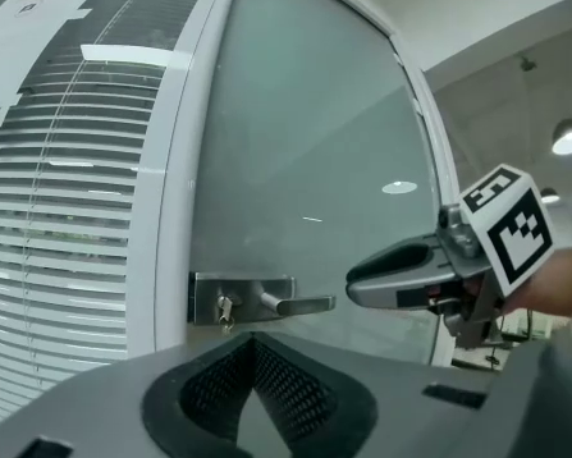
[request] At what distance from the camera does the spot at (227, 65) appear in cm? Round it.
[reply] 29
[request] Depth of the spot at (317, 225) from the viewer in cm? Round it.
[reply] 36
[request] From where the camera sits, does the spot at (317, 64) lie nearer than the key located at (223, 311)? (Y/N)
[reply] N.
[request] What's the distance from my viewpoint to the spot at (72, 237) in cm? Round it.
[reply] 14
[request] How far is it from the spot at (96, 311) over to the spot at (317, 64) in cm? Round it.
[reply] 67
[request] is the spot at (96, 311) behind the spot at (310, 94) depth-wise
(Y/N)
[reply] N.
